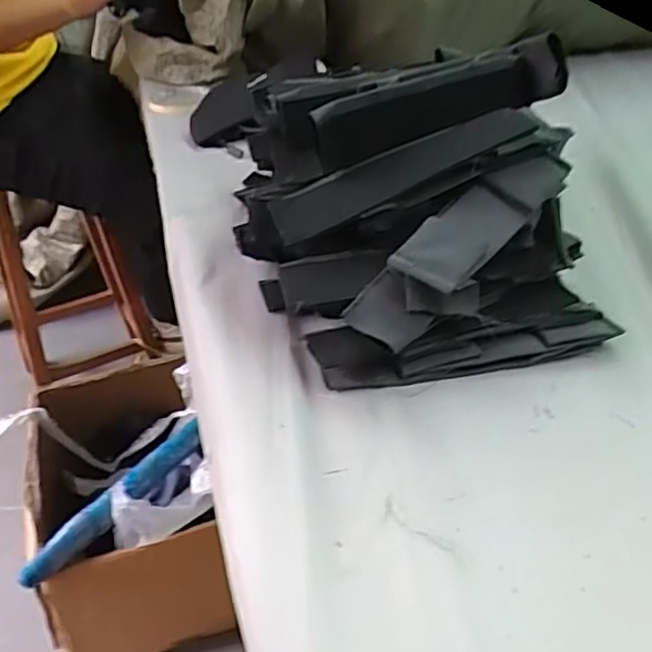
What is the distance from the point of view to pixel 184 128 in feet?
2.745

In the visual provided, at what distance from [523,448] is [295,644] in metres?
0.171

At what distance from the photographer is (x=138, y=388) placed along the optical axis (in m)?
1.200

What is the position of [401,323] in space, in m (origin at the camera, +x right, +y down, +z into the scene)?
(0.048, -0.002, 0.426)

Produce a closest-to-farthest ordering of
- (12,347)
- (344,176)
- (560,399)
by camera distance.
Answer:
(560,399), (344,176), (12,347)

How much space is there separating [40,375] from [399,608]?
1371 mm

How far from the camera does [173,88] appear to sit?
1.015 metres

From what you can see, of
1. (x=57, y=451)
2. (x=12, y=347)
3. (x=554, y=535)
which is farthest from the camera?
(x=12, y=347)

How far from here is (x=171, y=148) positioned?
0.855 metres

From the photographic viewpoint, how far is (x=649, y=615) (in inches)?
12.07

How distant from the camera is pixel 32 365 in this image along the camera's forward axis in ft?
5.062

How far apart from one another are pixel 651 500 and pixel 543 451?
6.0cm

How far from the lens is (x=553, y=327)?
18.30 inches

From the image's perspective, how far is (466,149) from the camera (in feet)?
1.533

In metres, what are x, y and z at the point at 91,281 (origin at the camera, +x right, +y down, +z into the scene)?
(-0.596, -0.114, 1.718)

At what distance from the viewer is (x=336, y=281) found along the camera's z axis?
0.458 meters

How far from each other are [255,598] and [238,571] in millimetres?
19

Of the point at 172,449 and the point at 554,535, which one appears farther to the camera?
the point at 172,449

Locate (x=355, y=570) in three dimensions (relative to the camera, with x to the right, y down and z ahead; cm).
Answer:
(1.4, 12.0, 33.2)

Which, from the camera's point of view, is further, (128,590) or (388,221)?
(128,590)

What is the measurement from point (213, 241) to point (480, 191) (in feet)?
0.794

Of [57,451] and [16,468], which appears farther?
[16,468]

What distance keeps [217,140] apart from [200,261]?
0.284 m
